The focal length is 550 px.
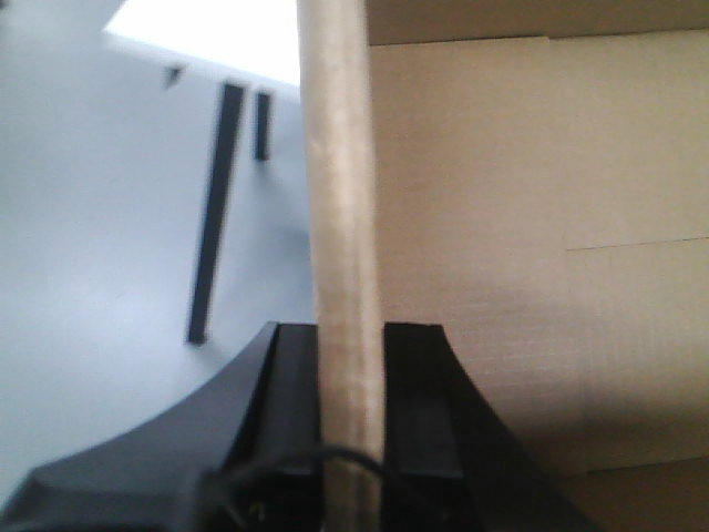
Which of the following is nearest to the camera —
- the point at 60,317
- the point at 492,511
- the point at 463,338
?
the point at 492,511

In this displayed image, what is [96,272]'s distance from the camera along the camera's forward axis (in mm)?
1159

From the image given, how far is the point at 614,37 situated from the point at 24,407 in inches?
50.39

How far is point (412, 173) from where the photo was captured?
316mm

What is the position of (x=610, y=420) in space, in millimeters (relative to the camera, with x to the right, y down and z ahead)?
(148, 99, 303)

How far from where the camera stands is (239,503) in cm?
7.0

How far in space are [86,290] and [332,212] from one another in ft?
4.075

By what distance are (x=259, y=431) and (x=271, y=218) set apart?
1474mm

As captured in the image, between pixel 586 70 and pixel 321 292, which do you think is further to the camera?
pixel 586 70

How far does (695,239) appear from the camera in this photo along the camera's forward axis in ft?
1.094

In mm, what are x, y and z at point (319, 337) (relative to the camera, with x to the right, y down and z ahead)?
(-3, 15, 83)

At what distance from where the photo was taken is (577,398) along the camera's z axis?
0.996 feet

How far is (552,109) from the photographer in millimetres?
311

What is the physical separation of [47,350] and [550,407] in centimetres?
120.9

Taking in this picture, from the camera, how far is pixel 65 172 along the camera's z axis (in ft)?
4.122

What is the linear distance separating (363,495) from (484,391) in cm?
25.1

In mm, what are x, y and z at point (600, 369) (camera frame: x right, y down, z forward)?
(141, 70, 299)

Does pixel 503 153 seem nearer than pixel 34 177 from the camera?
Yes

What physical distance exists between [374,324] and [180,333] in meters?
1.266

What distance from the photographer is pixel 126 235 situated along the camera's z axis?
4.554ft

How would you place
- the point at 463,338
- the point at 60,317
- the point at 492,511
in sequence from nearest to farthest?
the point at 492,511, the point at 463,338, the point at 60,317

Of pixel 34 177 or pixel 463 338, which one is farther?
pixel 34 177

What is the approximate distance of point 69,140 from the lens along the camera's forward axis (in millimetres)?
1383
